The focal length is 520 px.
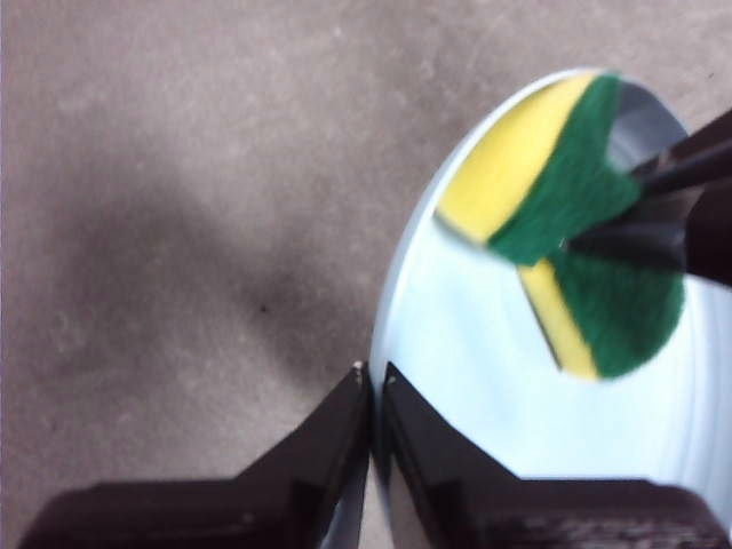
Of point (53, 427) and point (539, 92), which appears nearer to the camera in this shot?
point (539, 92)

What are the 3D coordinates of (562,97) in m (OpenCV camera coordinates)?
(0.060, -0.057, 0.166)

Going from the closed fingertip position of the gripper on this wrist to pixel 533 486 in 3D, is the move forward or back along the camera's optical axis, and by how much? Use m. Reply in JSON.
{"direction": "back", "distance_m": 0.076}

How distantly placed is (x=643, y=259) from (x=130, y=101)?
0.991 ft

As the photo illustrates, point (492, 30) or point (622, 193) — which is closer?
point (622, 193)

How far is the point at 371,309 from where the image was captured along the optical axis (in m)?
0.317

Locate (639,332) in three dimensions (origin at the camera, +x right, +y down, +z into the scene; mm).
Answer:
(95, 20, 186)

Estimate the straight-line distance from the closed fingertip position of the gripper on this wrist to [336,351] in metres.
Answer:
0.172

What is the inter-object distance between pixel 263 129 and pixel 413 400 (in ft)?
0.904

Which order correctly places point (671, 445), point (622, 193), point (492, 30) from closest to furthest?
1. point (622, 193)
2. point (671, 445)
3. point (492, 30)

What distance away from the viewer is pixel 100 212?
0.295 meters

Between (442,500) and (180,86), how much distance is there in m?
0.338

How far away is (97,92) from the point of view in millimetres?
321

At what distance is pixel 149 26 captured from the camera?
0.347 m

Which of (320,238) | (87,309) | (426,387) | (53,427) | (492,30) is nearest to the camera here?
(426,387)

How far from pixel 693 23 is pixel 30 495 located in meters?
0.653

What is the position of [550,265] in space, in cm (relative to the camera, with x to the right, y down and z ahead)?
(5.9, -0.3, 17.4)

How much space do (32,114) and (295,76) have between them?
0.536 ft

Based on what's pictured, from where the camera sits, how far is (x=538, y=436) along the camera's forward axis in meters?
0.177

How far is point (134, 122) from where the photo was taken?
320mm

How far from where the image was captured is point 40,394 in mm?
259

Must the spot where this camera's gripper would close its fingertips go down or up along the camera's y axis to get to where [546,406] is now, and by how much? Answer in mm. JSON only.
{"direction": "down", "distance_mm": 19}

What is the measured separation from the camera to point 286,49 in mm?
370

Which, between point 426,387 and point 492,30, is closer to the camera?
point 426,387

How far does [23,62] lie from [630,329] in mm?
363

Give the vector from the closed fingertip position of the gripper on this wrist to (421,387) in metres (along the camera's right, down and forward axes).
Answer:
(0.014, 0.005, 0.017)

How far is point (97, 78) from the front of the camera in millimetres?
324
